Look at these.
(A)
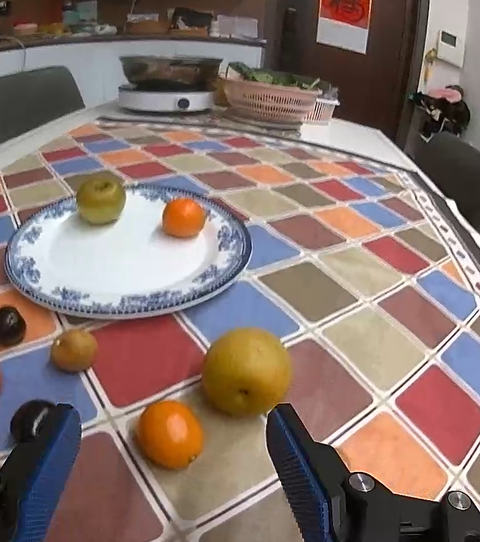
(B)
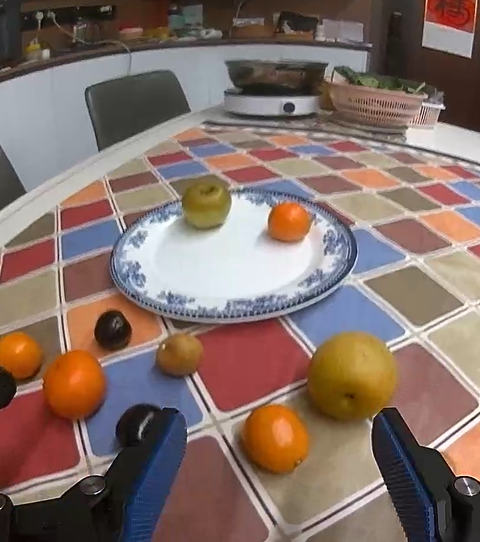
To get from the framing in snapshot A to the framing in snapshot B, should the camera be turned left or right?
left

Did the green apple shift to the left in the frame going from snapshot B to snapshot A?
yes

